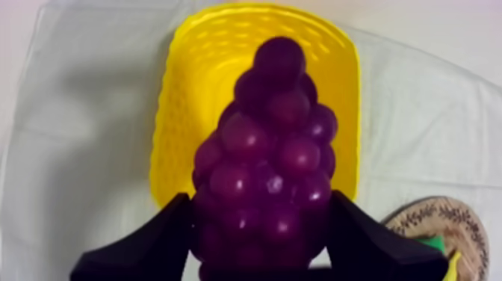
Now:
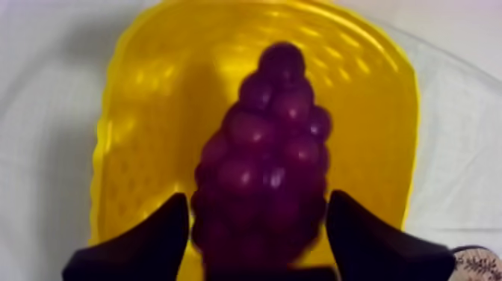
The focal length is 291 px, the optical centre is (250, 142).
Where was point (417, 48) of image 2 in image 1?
[374, 42]
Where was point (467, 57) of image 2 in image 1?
[418, 46]
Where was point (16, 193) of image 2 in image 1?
[66, 160]
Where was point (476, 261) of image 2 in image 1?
[450, 210]
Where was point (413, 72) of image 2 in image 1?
[353, 45]
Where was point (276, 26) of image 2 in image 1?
[266, 27]
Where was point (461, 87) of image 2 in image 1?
[414, 69]
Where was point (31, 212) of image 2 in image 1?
[78, 174]
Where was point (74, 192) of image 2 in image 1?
[119, 154]
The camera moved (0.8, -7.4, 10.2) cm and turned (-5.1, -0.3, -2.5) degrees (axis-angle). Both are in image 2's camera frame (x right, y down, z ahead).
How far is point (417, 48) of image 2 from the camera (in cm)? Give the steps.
Same point in image 1: (374, 42)
Lens distortion: too large to triangulate
Depth ≈ 28.1 cm
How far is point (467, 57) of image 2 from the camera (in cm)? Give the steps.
Same point in image 1: (418, 46)
Lens distortion: too large to triangulate
Depth ≈ 28.8 cm
